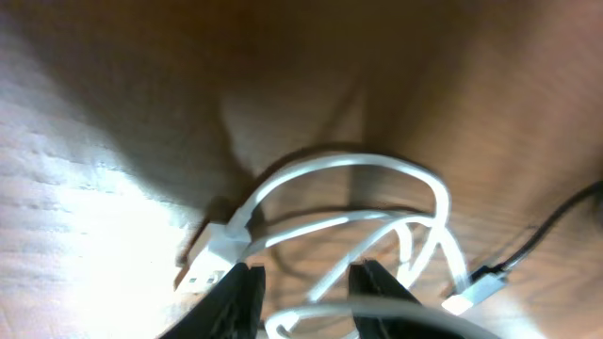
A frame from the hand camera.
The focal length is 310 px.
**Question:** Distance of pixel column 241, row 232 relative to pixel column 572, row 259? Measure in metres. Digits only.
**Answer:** 0.272

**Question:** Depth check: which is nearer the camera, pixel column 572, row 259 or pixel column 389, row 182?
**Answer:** pixel column 389, row 182

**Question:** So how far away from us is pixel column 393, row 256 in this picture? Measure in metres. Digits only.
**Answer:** 0.137

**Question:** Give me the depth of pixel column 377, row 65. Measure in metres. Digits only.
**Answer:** 0.072

